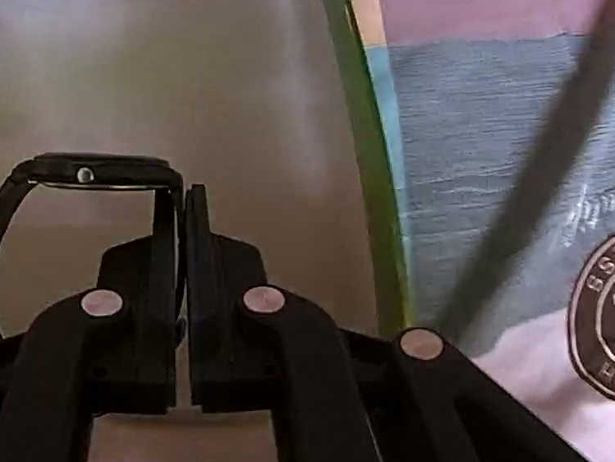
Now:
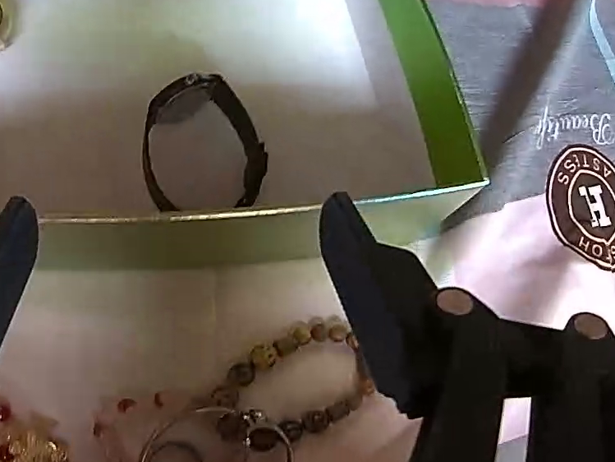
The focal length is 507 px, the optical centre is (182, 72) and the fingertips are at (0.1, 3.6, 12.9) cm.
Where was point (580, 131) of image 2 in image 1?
out of view
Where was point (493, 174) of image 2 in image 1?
[490, 299]
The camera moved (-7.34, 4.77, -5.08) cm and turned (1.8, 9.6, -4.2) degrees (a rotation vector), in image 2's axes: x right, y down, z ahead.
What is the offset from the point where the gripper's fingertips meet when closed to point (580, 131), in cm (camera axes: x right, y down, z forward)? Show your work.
Same point in image 1: out of view, so can't triangulate
Estimated depth ≈ 24.1 cm
Right of the camera ≈ 24.7 cm
Down from the camera ≈ 3.7 cm
From the fingertips = (right, down, depth) - fingertips = (24.7, 3.7, 24.1) - (0.1, 3.6, 12.9) = (24.6, 0.1, 11.2) cm
Would closing now pinch that exact spot? no
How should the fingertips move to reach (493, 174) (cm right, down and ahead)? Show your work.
Same point in image 1: (490, 299)
Lens distortion: too large to triangulate
Estimated depth ≈ 21.8 cm
Right of the camera ≈ 15.8 cm
Down from the camera ≈ 5.2 cm
From the fingertips = (right, down, depth) - fingertips = (15.8, 5.2, 21.8) - (0.1, 3.6, 12.9) = (15.7, 1.6, 8.9) cm
Would closing now pinch that exact spot? no
